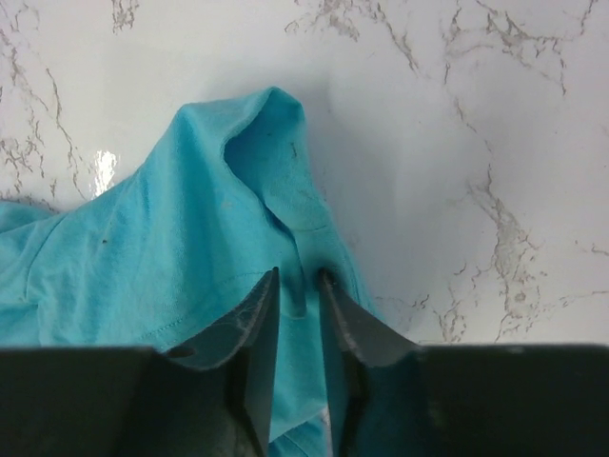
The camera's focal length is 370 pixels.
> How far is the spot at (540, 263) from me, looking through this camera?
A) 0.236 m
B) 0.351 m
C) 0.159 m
C)
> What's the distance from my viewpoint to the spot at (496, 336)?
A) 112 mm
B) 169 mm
B)
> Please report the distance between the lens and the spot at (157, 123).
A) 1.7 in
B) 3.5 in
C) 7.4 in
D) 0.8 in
C)
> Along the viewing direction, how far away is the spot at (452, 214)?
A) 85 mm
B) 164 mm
B)
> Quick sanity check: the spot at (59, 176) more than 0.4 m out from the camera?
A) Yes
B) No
B)
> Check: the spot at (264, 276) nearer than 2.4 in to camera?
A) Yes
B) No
B)
